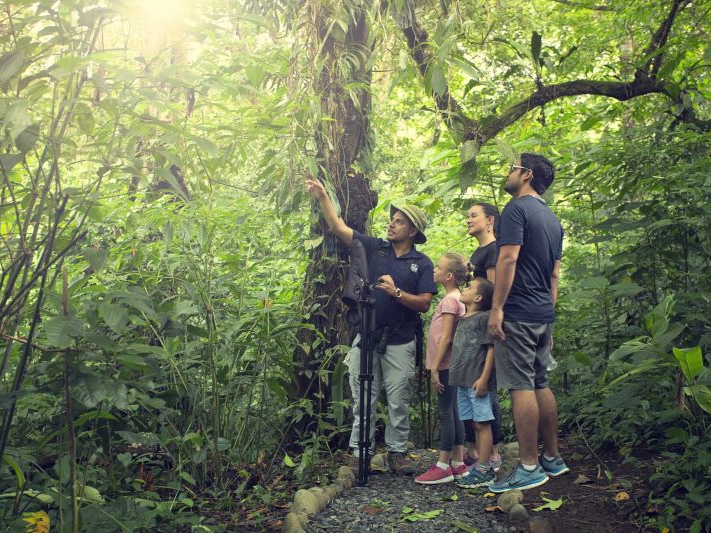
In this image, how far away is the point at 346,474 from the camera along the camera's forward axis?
15.4ft

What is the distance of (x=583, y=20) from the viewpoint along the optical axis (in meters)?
10.5

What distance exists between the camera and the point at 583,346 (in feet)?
19.4

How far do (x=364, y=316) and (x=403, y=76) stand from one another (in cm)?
185

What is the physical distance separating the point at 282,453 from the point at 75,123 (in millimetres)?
3061

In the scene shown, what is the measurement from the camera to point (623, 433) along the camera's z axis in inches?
194

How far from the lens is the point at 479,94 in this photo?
26.4ft

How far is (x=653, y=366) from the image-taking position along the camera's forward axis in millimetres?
3037

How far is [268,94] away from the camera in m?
4.93

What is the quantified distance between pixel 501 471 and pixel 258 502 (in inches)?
61.5

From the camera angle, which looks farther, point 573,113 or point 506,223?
point 573,113

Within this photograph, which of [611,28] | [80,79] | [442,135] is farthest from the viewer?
[611,28]

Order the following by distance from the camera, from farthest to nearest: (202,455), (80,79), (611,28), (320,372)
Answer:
1. (611,28)
2. (320,372)
3. (202,455)
4. (80,79)

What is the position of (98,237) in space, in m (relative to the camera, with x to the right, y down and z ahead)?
(-2.23, -0.25, 6.03)

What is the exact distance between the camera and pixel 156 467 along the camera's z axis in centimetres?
433

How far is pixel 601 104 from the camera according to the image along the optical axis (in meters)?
6.74

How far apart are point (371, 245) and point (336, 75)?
140cm

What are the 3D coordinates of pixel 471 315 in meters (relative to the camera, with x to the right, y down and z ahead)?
(0.79, 0.33, 4.79)

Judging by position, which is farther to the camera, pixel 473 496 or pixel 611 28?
pixel 611 28

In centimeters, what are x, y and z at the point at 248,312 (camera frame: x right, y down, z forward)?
(-70, 30, 457)

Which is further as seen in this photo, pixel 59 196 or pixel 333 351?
pixel 333 351

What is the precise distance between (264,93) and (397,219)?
1.28m

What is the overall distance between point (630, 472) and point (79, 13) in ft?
13.2
